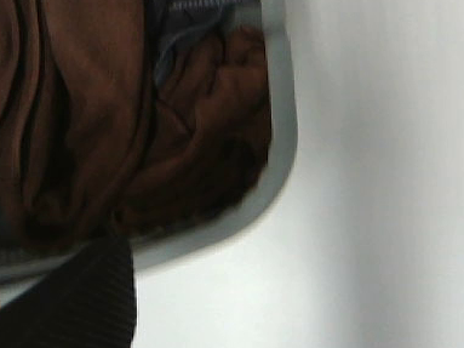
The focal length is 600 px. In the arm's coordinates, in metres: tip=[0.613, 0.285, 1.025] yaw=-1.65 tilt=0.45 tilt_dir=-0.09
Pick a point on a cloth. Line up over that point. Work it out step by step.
Cloth: pixel (39, 33)
Spot straight below the gripper: (306, 205)
Gap right in the picture ≈ -0.152 m
Gap up in the picture ≈ 0.097 m
Picture right, in the arm's axes = (cos(yaw), sin(yaw)) = (cos(-1.65), sin(-1.65)) = (-0.079, -0.997)
Picture up, in the arm's axes = (-sin(yaw), cos(yaw)) = (0.997, -0.079)
Move = gap right * picture right + gap up * picture up = -0.152 * (-0.079, -0.997) + 0.097 * (0.997, -0.079) = (0.109, 0.144) m
New position = tip + move = (0.613, 0.285) + (0.109, 0.144) = (0.722, 0.429) m
Distance to move = sqrt(0.109^2 + 0.144^2) = 0.181 m
Lined up already (within 0.02 m)? 0.181 >= 0.02, so no
